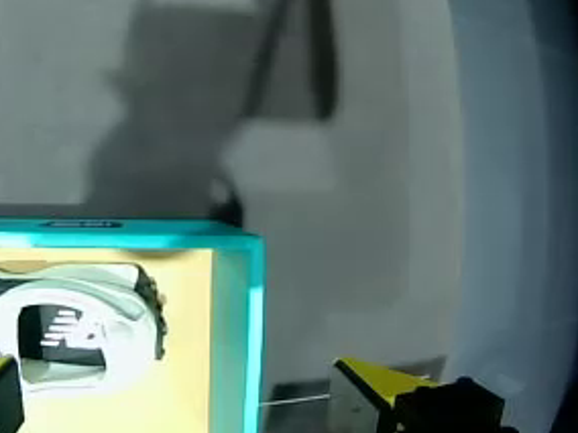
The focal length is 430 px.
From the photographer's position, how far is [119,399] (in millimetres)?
348

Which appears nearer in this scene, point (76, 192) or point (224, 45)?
point (76, 192)

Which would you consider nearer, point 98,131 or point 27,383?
point 27,383

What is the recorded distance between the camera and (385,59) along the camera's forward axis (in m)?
0.420

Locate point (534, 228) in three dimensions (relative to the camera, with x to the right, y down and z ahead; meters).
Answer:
(0.336, 0.017, 0.515)

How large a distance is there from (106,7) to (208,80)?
4.59 inches

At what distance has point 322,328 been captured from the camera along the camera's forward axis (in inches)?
16.28

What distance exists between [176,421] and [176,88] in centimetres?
30.9

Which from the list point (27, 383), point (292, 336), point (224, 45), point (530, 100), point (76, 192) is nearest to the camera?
point (27, 383)

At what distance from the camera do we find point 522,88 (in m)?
0.497

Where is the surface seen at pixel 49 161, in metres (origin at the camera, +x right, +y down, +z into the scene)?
(-0.200, -0.047, 0.322)

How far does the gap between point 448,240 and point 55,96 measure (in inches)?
16.60

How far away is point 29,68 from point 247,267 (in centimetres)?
26.0

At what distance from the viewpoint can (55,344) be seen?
0.285 meters

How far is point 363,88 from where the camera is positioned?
412 mm

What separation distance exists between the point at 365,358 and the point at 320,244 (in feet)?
0.445

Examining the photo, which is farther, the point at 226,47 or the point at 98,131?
the point at 226,47

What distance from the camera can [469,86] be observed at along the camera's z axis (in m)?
0.463

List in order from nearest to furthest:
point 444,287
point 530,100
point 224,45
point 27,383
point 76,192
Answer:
point 27,383 → point 76,192 → point 224,45 → point 444,287 → point 530,100

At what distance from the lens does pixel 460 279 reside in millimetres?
471

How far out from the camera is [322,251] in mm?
407

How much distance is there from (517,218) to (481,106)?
14.8cm

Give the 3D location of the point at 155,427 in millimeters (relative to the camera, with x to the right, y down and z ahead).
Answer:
(-118, 203, 360)
